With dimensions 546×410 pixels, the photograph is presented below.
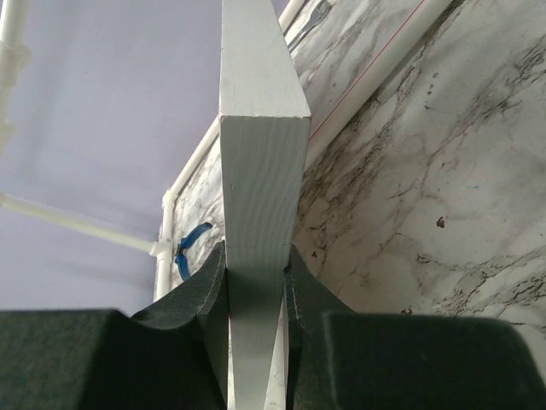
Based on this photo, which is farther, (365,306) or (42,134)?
(42,134)

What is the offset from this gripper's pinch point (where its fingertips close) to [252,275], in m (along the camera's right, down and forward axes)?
(-0.001, 0.004, -0.036)

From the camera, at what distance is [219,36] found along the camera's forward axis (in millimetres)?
696

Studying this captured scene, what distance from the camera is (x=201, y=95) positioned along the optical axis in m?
0.77

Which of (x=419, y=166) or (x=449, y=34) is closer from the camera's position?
(x=419, y=166)

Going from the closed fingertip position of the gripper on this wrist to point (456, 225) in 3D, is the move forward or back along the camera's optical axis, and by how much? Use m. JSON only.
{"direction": "forward", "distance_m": 0.114}

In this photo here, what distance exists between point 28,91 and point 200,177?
39.9 cm

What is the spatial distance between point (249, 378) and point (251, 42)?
0.517 ft

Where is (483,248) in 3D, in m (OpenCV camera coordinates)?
(0.151, 0.028, 0.241)

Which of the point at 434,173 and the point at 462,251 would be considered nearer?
the point at 462,251

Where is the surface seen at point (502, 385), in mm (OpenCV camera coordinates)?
(21, 16, 30)

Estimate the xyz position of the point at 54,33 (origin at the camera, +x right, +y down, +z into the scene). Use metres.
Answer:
(-0.427, -0.338, 0.637)

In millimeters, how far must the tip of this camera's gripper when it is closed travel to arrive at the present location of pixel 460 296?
177

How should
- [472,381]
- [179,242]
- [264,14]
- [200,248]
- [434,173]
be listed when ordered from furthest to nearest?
[179,242] → [200,248] → [434,173] → [264,14] → [472,381]

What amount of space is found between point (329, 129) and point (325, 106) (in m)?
0.08

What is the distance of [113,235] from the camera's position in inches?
28.78

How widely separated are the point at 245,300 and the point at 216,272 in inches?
0.82

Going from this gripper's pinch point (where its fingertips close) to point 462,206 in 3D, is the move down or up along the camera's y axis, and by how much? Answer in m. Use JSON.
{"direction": "up", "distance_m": 0.021}

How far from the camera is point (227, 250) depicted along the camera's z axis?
0.10 meters

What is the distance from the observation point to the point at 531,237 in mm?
219

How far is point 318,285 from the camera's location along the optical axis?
0.10 metres

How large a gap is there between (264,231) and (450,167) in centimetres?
24.4

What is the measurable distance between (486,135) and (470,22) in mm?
129

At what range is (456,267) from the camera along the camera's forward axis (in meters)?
0.25

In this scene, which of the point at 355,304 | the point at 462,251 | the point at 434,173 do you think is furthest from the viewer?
the point at 355,304

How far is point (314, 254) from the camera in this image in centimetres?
39.0

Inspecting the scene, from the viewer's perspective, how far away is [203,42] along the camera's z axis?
0.70 m
